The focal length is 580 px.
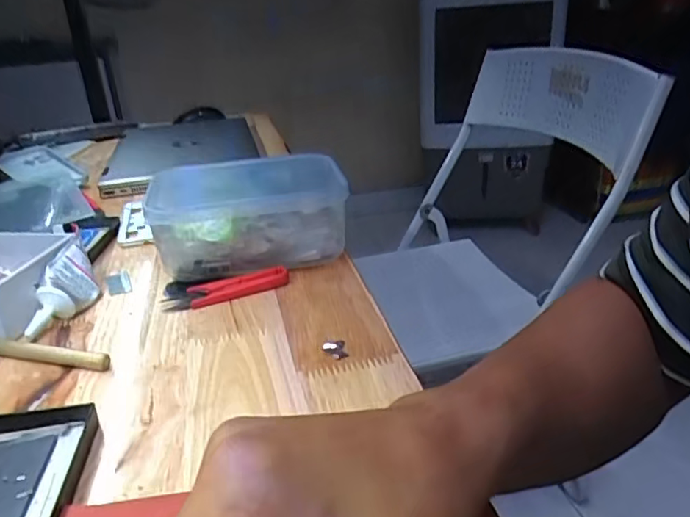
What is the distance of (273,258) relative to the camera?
477mm

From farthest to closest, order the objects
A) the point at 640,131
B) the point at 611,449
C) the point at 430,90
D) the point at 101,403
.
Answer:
the point at 430,90 > the point at 640,131 > the point at 101,403 > the point at 611,449

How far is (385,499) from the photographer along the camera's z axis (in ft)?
0.548

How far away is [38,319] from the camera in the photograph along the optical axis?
0.420 meters

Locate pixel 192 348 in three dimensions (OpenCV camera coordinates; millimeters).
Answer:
(-106, 63, 397)

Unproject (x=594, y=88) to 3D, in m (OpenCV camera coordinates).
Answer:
(0.358, -0.244, 0.841)

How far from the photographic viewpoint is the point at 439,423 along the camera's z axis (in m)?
0.201

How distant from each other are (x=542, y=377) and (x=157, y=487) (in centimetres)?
19.7

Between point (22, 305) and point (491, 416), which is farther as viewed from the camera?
point (22, 305)

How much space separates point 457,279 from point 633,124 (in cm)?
36.4

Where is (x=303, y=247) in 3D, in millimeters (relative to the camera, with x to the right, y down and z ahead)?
(-37, -9, 499)

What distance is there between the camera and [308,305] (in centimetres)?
44.5

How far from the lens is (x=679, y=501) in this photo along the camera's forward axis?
0.542m

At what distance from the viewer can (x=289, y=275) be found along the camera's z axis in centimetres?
48.4

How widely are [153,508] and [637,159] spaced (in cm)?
71.8

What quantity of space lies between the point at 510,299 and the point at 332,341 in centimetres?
57.6

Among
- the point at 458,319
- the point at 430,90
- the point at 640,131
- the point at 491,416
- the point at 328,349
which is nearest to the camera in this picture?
the point at 491,416

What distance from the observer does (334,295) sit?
1.527 ft

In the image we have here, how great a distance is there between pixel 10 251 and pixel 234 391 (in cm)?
26.8

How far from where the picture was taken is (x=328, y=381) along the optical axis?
360 millimetres

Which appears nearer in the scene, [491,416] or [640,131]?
[491,416]

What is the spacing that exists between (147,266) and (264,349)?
17.7 centimetres
